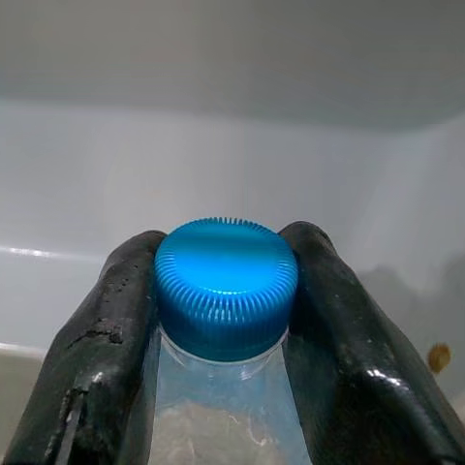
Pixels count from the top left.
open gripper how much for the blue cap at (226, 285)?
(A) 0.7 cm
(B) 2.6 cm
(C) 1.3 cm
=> B
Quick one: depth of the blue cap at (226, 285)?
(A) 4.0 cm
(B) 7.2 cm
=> B
